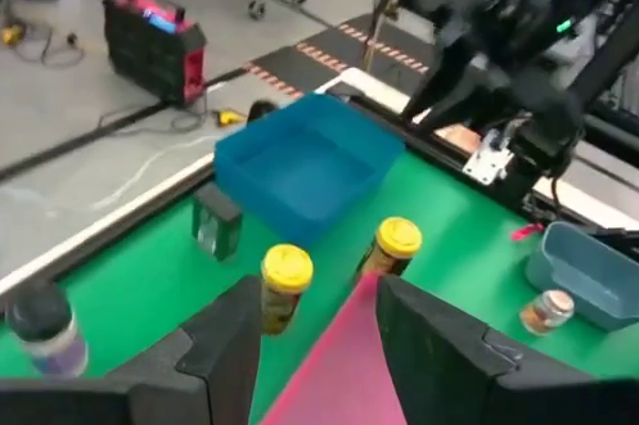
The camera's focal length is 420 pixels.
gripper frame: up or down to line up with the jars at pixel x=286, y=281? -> down
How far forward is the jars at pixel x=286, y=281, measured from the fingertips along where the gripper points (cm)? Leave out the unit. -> 25.3
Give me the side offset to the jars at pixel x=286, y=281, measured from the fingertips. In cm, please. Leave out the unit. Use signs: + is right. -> -0.8
